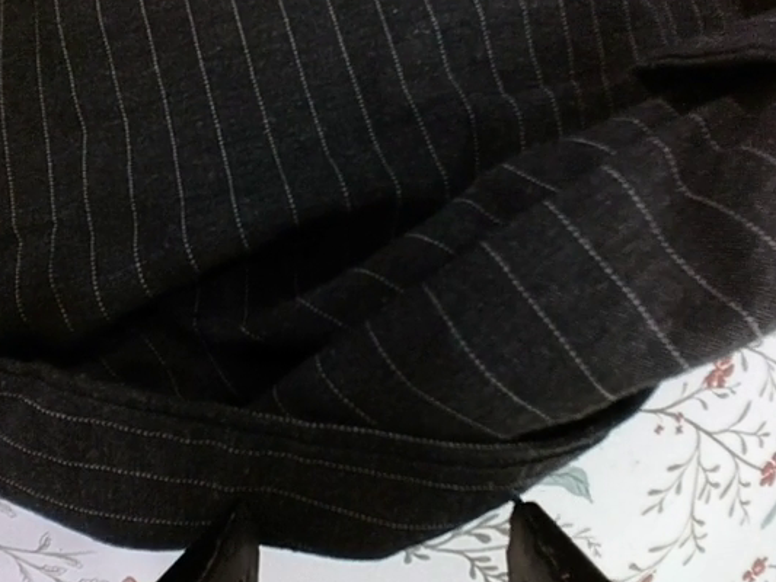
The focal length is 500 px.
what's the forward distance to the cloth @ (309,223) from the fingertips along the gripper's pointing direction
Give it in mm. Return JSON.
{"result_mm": 48}
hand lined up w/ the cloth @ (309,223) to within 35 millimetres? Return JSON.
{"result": false}
